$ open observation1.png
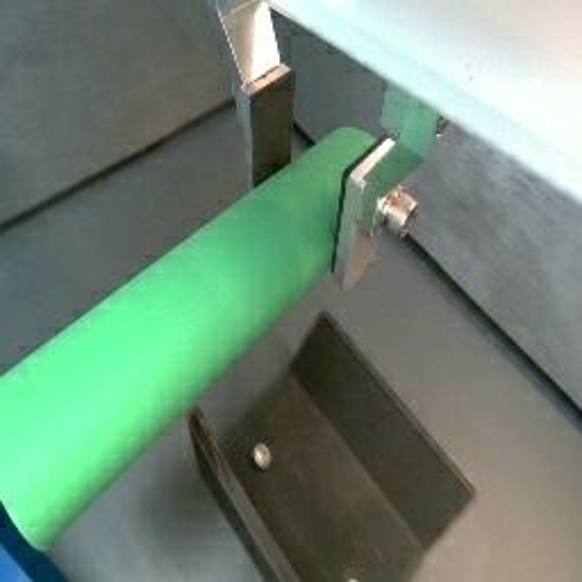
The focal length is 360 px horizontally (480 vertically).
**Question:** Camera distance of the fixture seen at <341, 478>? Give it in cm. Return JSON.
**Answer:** {"result_cm": 22.1}

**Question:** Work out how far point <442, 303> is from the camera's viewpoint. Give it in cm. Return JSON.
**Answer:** {"result_cm": 30.0}

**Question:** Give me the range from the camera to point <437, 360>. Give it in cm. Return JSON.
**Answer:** {"result_cm": 27.5}

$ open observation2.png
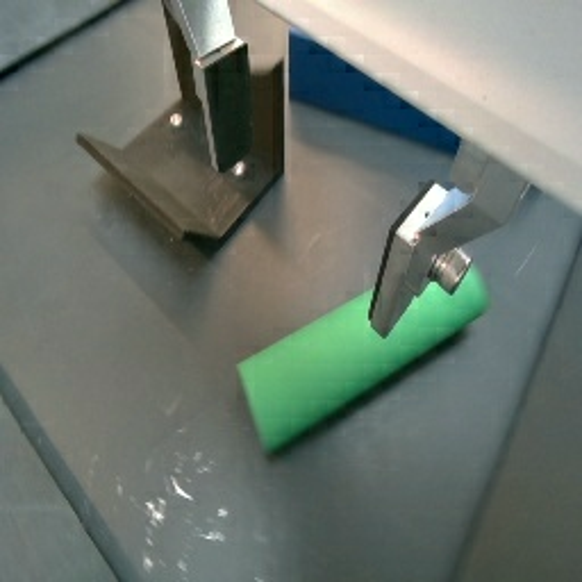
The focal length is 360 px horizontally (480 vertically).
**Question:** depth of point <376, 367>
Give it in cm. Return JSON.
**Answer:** {"result_cm": 20.1}

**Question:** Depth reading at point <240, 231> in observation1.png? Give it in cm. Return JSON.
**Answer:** {"result_cm": 13.3}

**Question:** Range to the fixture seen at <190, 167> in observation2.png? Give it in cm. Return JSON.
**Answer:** {"result_cm": 29.3}

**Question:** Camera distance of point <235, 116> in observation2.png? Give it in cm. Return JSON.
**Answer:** {"result_cm": 15.5}

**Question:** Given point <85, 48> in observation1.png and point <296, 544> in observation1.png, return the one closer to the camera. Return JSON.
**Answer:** {"result": "point <296, 544> in observation1.png"}

